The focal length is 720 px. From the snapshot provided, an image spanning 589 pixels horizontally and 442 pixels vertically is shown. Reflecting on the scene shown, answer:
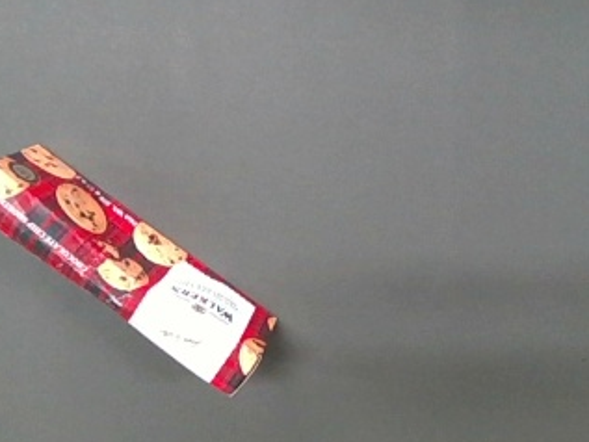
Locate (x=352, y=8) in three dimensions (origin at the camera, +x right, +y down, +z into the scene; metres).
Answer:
(0.042, -0.156, 0.528)

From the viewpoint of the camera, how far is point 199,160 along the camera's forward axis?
1.795ft

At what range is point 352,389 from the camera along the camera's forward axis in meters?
0.579

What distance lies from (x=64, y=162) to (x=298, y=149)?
0.580 feet

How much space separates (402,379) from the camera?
0.578m

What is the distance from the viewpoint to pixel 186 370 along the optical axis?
574 mm

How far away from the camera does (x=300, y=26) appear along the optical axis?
530 millimetres

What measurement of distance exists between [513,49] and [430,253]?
16.5cm

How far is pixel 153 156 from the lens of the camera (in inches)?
21.50

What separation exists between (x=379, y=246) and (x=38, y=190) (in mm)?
254

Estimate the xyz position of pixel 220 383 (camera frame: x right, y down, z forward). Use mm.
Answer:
(-52, 113, 500)

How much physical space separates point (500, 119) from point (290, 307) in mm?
215

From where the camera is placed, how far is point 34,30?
1.740 ft

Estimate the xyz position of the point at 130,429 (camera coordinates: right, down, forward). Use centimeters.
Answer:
(-13.3, 17.0, 58.2)

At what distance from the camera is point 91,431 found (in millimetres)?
582

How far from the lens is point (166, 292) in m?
0.501

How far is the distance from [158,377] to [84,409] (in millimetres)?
67

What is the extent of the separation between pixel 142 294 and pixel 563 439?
0.362 metres
